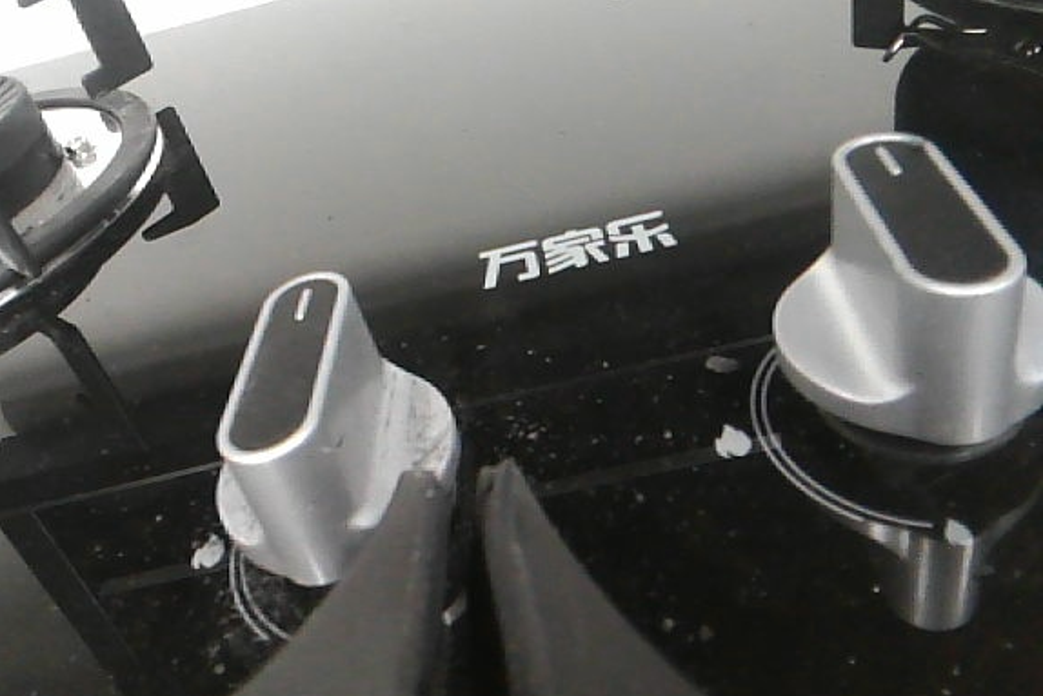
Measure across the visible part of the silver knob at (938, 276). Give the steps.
Physical size ≈ 3.8 cm
Opposite edges: (880, 429), (971, 190)
Size in pixels = √((971 − 880)² + (429 − 190)²) = 256 px
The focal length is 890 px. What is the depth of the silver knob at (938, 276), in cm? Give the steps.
Depth = focal length × physical size / size in pixels = 890 × 3.8 / 256 = 13.2 cm
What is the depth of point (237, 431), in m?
0.132
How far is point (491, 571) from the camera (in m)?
0.083
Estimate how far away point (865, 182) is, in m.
0.140
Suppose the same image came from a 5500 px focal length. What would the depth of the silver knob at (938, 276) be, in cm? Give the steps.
Depth = focal length × physical size / size in pixels = 5500 × 3.8 / 256 = 81.6 cm
